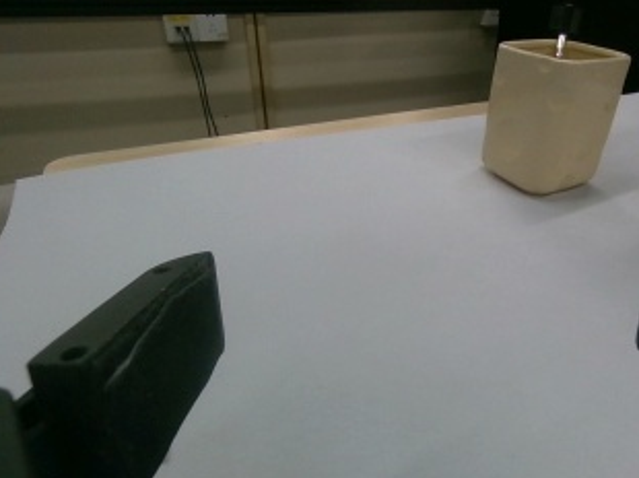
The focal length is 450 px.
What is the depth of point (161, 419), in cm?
6.3
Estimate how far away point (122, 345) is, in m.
0.055
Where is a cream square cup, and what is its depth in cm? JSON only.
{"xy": [553, 99], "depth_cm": 32.0}
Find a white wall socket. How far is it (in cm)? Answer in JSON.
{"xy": [207, 25], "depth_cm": 127.4}
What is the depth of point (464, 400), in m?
0.198
